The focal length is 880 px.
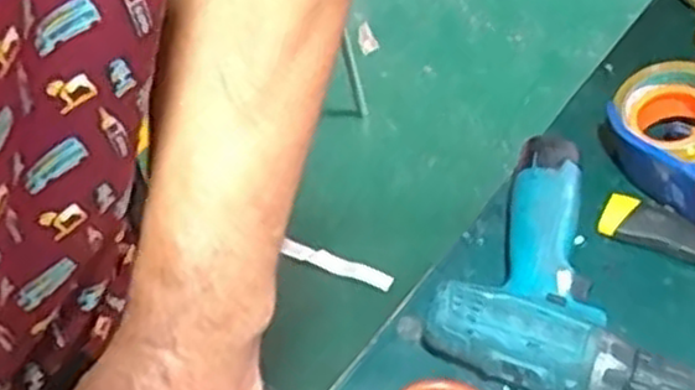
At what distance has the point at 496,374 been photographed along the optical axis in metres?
0.593

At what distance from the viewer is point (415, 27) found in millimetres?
1961

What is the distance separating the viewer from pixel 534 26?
1.910m

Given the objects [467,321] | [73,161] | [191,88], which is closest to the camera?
[73,161]

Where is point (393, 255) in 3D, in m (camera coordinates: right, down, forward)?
(0.084, 0.107, 1.579)

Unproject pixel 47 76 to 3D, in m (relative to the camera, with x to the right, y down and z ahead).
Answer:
(-0.084, -0.035, 0.271)

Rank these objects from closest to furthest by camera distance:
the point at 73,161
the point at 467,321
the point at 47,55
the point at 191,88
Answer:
the point at 47,55 → the point at 73,161 → the point at 191,88 → the point at 467,321

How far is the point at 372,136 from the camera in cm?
174.0

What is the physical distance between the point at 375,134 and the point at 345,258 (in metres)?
0.289

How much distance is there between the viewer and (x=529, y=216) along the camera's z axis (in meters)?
0.646

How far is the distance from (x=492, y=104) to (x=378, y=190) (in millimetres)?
323

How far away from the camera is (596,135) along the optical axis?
0.745m

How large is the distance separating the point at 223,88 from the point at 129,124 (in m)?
0.062

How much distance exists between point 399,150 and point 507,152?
0.688 feet

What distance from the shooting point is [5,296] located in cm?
30.4

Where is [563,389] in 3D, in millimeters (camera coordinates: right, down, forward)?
(141, 127, 568)

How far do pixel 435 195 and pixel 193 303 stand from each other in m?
1.309

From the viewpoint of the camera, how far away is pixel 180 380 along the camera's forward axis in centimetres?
37.9

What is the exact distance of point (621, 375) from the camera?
56.3cm

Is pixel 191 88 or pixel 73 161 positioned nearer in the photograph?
pixel 73 161

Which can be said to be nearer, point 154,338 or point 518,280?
point 154,338

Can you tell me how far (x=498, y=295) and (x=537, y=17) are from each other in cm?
144.7

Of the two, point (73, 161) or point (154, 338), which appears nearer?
point (73, 161)
